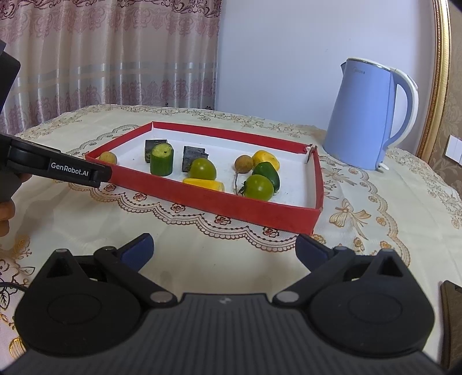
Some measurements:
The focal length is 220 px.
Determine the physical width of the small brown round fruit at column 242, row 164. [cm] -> 2.7 cm.
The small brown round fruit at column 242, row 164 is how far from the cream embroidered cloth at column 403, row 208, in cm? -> 28.9 cm.
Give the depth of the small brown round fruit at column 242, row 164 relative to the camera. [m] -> 0.312 m.
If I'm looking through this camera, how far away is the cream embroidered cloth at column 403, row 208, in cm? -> 26.9 cm.
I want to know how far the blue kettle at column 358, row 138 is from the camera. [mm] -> 382 mm.
